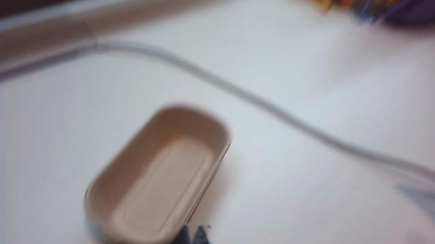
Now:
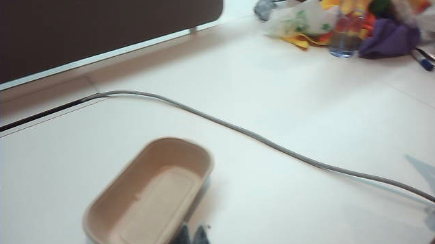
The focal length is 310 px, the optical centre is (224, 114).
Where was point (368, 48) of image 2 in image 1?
[397, 13]
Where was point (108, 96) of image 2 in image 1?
[108, 48]
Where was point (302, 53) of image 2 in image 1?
[324, 14]
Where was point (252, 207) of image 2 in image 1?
[270, 188]
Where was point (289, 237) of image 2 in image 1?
[310, 224]
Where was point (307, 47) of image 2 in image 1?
[330, 8]
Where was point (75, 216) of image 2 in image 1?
[74, 189]
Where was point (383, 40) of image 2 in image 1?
[415, 7]
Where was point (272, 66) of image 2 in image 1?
[291, 27]
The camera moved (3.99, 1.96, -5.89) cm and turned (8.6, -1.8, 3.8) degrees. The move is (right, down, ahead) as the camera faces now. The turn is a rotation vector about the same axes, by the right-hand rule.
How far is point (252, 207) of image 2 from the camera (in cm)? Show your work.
In image 1: (270, 188)
Lens distortion: small
Without the rotation = (270, 188) rotated by (-8.6, 1.8, -3.8) degrees = (289, 236)
Shift in x = 289 - 252 = 37 px
Pixels from centre = 289 - 224 = 65 px
Depth = (focal length · move right - pixels from centre · move ahead) / shift = (310 · 3.99 - 65 · (-5.89)) / 37 = (1236.9 - (-382.85)) / 37 = 1619.75 / 37 = 43.8 cm
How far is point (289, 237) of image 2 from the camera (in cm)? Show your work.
In image 1: (310, 224)
Lens distortion: small
Without the rotation = (310, 224) rotated by (-8.6, 1.8, -3.8) degrees = (336, 274)
Shift in x = 336 - 289 = 47 px
Pixels from centre = 336 - 224 = 112 px
Depth = (focal length · move right - pixels from centre · move ahead) / shift = (310 · 3.99 - 112 · (-5.89)) / 47 = (1236.9 - (-659.68)) / 47 = 1896.58 / 47 = 40.4 cm
